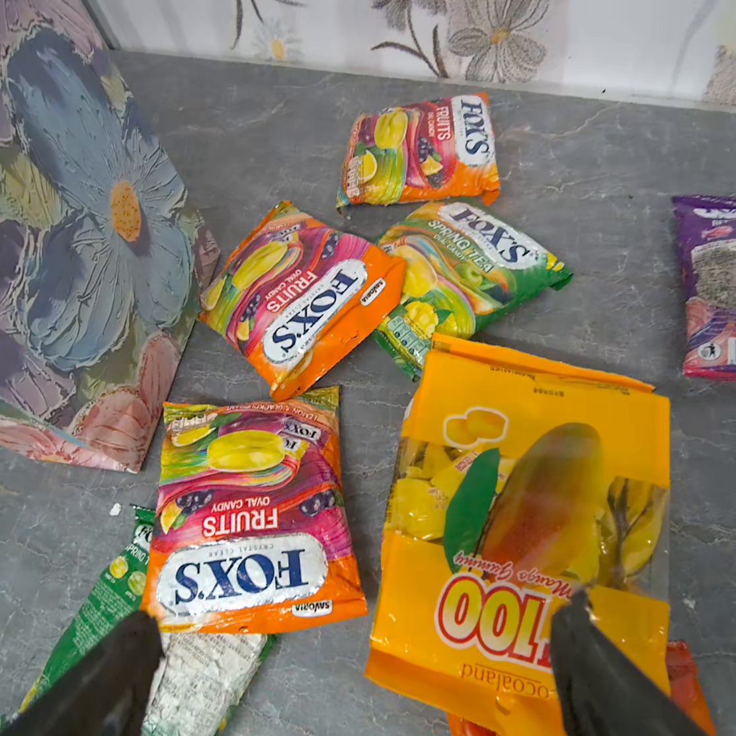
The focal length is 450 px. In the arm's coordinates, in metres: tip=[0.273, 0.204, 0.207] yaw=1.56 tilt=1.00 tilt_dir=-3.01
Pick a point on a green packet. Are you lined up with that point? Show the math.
Green packet: pixel (480, 268)
Where the gripper would land if lowered straight down: (406, 654)
Error right in the picture ≈ 0.067 m
Error up in the picture ≈ 0.234 m
Picture right, in the arm's axes = (cos(yaw), sin(yaw)) = (cos(1.56), sin(1.56)) = (0.011, 1.000)
Picture up, in the arm's axes = (-sin(yaw), cos(yaw)) = (-1.000, 0.011)
Move = error right × picture right + error up × picture up = 0.067 × (0.011, 1.000) + 0.234 × (-1.000, 0.011) = (-0.233, 0.070) m
Goal = tip + move = (0.273, 0.204) + (-0.233, 0.070) = (0.040, 0.274) m
Distance to move = √((-0.233)² + 0.070²) = 0.243 m
Lined up (within 0.02 m)? 0.243 ≥ 0.02, so no
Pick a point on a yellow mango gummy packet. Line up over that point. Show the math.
Yellow mango gummy packet: pixel (528, 497)
Where the gripper would land if lowered straight down: (406, 654)
Error right in the picture ≈ 0.066 m
Error up in the picture ≈ 0.066 m
Picture right, in the arm's axes = (cos(yaw), sin(yaw)) = (cos(1.56), sin(1.56)) = (0.011, 1.000)
Picture up, in the arm's axes = (-sin(yaw), cos(yaw)) = (-1.000, 0.011)
Move = error right × picture right + error up × picture up = 0.066 × (0.011, 1.000) + 0.066 × (-1.000, 0.011) = (-0.065, 0.067) m
Goal = tip + move = (0.273, 0.204) + (-0.065, 0.067) = (0.208, 0.271) m
Distance to move = √((-0.065)² + 0.067²) = 0.093 m
Lined up to begin with (within 0.02 m)? 0.093 ≥ 0.02, so no
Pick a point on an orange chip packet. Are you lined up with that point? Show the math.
Orange chip packet: pixel (303, 293)
Where the gripper would land if lowered straight down: (406, 654)
Error right in the picture ≈ -0.064 m
Error up in the picture ≈ 0.222 m
Picture right, in the arm's axes = (cos(yaw), sin(yaw)) = (cos(1.56), sin(1.56)) = (0.011, 1.000)
Picture up, in the arm's axes = (-sin(yaw), cos(yaw)) = (-1.000, 0.011)
Move = error right × picture right + error up × picture up = -0.064 × (0.011, 1.000) + 0.222 × (-1.000, 0.011) = (-0.223, -0.062) m
Goal = tip + move = (0.273, 0.204) + (-0.223, -0.062) = (0.050, 0.142) m
Distance to move = √((-0.223)² + (-0.062)²) = 0.231 m
Lined up (within 0.02 m)? 0.231 ≥ 0.02, so no
